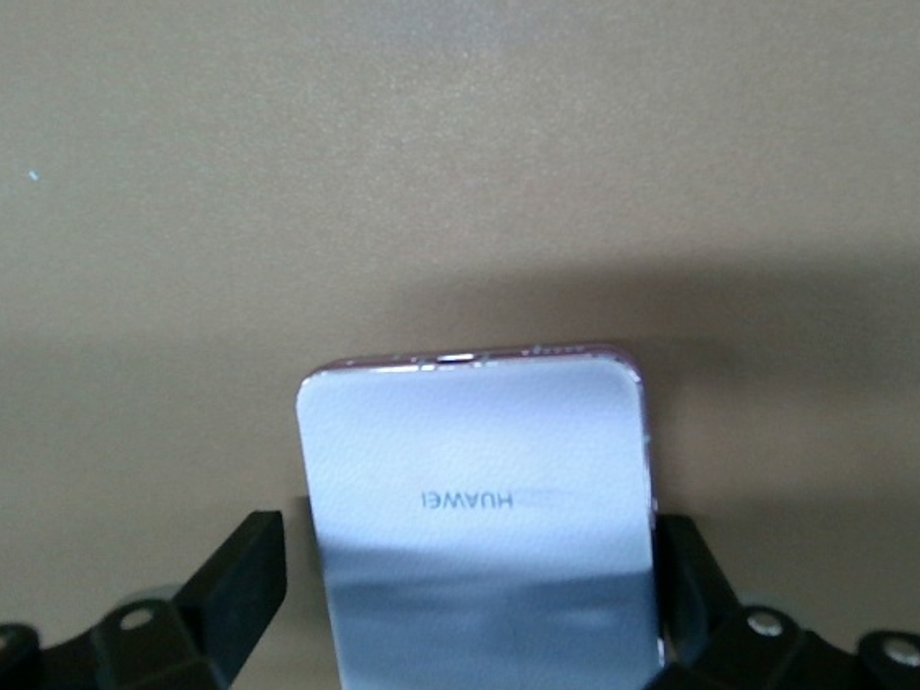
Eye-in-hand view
[request] how far is the phone off the gripper line vertically in the hand cam
Reply in plain English.
[reply] In the wrist view, the vertical jog that puts the tool tip in line with the phone is 3 cm up.
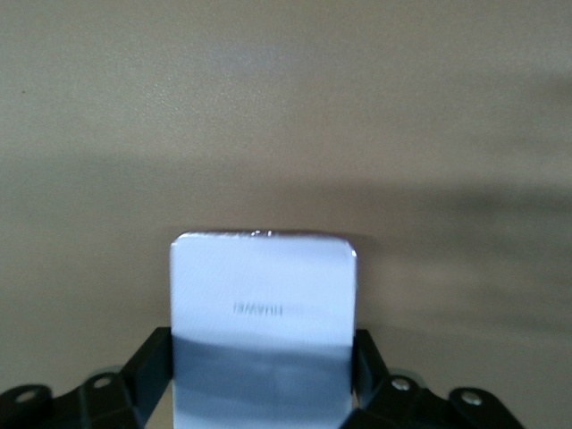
[request] how far is the phone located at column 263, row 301 off the gripper line vertically in the hand cam
Reply in plain English.
[reply] In the wrist view, the vertical jog that puts the tool tip in line with the phone is 3 cm up.
